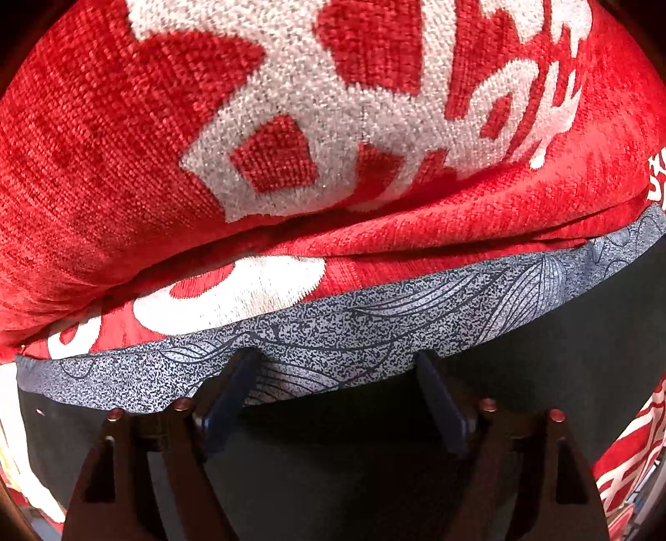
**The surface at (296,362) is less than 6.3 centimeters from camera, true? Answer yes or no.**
No

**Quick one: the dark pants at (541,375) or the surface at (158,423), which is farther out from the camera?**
The dark pants at (541,375)

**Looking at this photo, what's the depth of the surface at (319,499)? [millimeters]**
Roughly 100 millimeters

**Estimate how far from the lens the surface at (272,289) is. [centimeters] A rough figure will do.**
Roughly 13 centimeters

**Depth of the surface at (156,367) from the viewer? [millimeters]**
Roughly 114 millimeters

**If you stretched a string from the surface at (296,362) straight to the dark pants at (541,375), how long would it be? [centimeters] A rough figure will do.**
Roughly 15 centimeters

